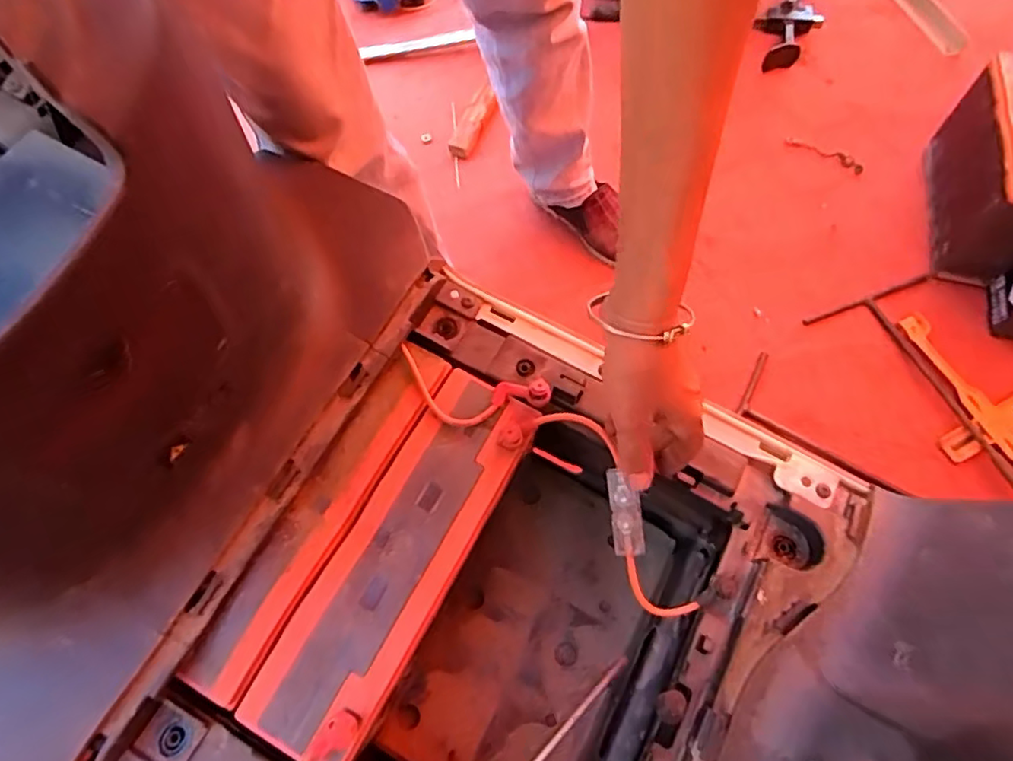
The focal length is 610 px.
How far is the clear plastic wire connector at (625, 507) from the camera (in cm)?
39.8
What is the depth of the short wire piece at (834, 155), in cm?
100.3
